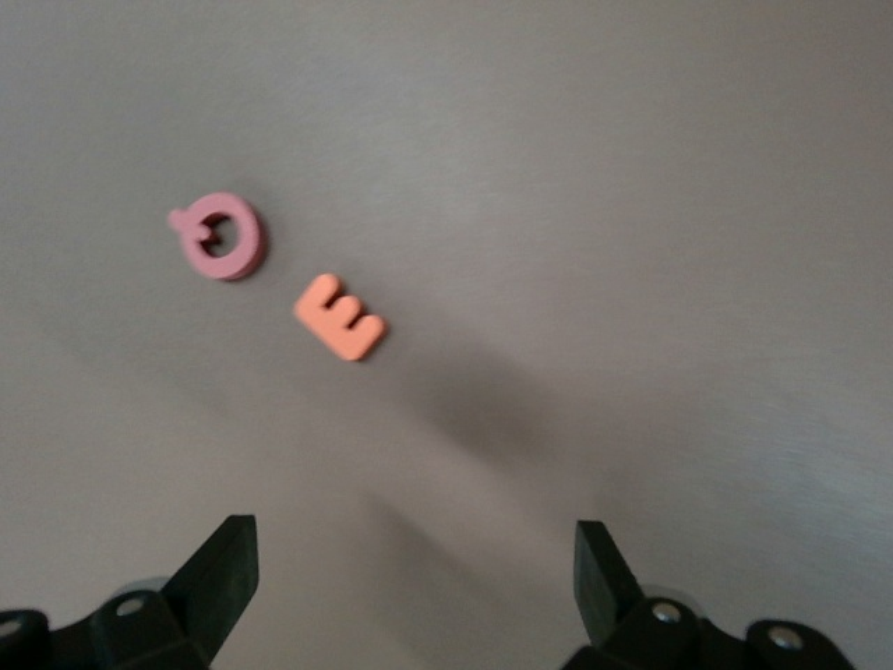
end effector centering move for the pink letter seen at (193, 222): 92 mm to the left, 104 mm up.
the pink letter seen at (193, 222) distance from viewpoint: 214 mm.
